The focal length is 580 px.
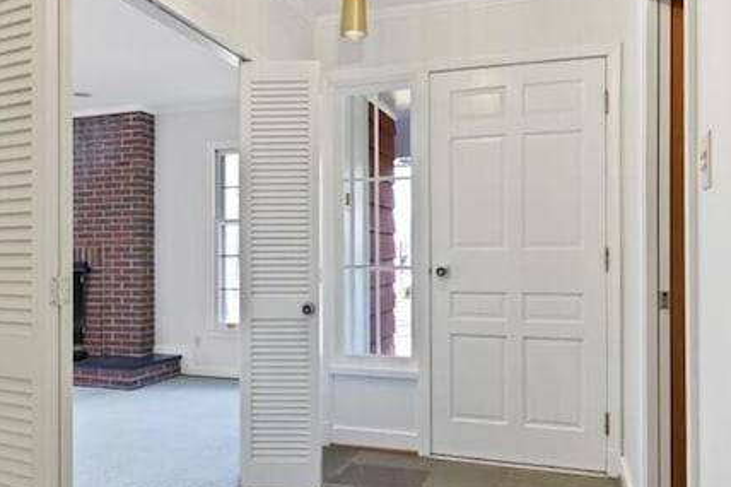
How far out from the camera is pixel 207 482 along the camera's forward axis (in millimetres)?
2843

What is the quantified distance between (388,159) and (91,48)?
2278mm

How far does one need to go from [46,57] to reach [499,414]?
2.60 metres

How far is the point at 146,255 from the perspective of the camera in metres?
5.66

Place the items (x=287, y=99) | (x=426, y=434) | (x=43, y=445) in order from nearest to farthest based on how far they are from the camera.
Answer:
(x=43, y=445)
(x=287, y=99)
(x=426, y=434)

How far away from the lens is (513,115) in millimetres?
3063

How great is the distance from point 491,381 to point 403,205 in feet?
3.57

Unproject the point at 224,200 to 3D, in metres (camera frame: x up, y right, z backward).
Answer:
(0.41, -1.35, -5.63)

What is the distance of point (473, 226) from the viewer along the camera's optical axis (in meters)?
3.13

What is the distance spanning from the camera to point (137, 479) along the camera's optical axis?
2.90m

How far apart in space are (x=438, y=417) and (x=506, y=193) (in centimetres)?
128

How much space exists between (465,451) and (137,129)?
432cm

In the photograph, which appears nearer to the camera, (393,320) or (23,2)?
(23,2)

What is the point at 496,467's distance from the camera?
119 inches

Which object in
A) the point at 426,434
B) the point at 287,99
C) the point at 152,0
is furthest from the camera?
the point at 426,434

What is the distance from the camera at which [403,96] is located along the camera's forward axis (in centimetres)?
337

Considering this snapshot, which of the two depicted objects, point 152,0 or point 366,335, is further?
point 366,335

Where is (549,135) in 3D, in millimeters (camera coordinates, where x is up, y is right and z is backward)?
(556, 953, -3007)

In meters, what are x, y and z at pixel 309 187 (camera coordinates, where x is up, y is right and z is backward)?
(0.26, -0.26, -2.71)

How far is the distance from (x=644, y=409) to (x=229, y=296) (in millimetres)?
4199

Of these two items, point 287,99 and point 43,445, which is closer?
point 43,445

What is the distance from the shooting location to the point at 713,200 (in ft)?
3.97

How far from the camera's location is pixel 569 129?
9.75 feet
